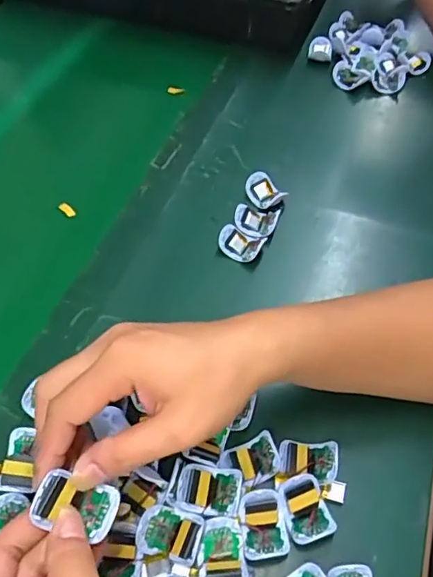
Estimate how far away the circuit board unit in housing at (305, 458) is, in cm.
37.7
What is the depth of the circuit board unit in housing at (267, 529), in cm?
35.0
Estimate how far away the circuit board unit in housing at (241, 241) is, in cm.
50.0
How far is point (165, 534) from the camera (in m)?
0.338
